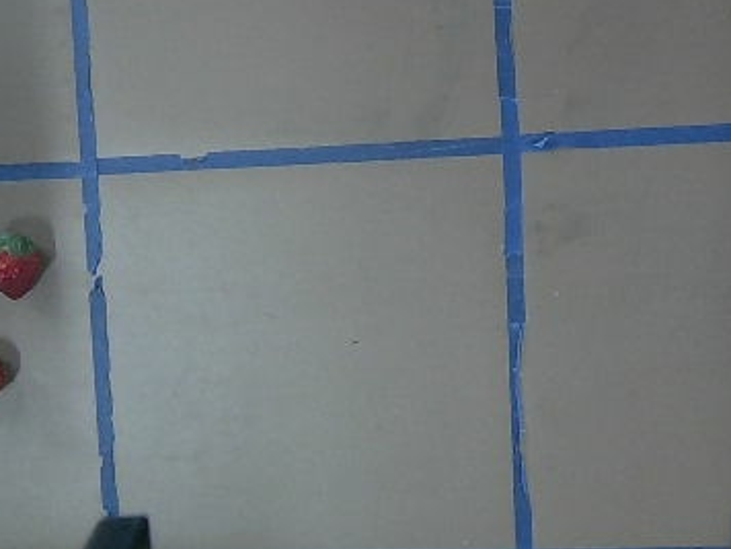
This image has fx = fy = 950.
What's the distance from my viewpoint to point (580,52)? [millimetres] Roughly 513 mm from the viewpoint.
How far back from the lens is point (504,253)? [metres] 0.533 m.
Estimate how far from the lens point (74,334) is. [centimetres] It's roughly 56.2 cm from the lens.
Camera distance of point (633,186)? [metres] It's roughly 0.521 m from the lens.
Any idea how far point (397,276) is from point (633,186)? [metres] The distance is about 0.139 m.
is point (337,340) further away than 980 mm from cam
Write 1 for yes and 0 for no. 0
